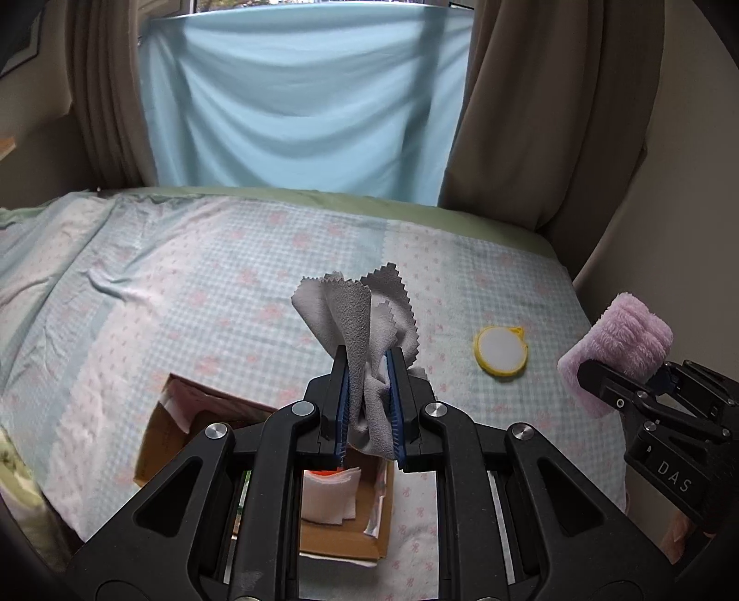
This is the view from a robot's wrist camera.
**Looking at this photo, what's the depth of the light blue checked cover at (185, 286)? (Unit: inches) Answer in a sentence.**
Seen from the camera, the light blue checked cover at (185, 286) lies at a depth of 21.1 inches.

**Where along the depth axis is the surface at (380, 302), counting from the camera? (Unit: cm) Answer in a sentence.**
The distance between the lens and the surface at (380, 302) is 13.8 centimeters.

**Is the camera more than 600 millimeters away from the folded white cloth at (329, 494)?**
no

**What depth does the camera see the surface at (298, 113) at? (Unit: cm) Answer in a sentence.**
In camera coordinates, the surface at (298, 113) has a depth of 84.4 centimeters.

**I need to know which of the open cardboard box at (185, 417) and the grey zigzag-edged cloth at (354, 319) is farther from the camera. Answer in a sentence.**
As for the open cardboard box at (185, 417) and the grey zigzag-edged cloth at (354, 319), the farther away is the open cardboard box.

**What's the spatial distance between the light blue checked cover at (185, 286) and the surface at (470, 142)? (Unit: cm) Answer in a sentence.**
In the real scene, the light blue checked cover at (185, 286) and the surface at (470, 142) are separated by 79.6 centimeters, point to point.

